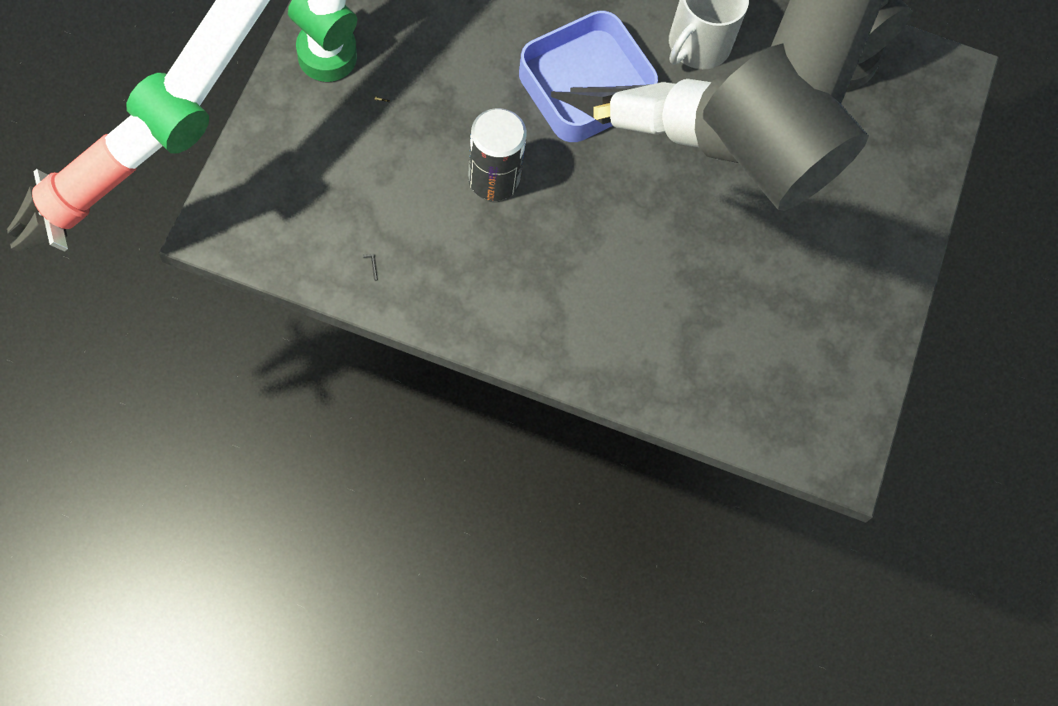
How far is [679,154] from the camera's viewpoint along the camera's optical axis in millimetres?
1732

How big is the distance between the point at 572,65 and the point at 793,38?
2.147 feet

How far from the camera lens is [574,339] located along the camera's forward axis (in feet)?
5.350

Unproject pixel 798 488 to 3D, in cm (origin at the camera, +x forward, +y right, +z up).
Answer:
(158.6, 32.0, -16.1)

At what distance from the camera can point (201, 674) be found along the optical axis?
2.053 metres

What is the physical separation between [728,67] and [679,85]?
1.948 ft

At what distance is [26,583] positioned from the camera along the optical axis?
6.831 feet

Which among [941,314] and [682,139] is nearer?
[682,139]

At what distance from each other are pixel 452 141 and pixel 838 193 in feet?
1.649

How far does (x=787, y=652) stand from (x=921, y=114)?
34.51 inches

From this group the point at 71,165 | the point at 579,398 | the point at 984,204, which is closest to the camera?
the point at 71,165

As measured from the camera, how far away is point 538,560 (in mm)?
2154

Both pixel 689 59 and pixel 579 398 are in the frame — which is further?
pixel 689 59

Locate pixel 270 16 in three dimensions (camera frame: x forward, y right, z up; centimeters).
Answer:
(247.5, -47.8, 62.2)

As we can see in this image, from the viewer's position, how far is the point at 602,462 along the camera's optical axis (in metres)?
2.221

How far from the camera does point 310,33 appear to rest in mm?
1645

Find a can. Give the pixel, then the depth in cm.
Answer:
(496, 154), 157.6 cm

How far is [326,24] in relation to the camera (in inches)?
63.98
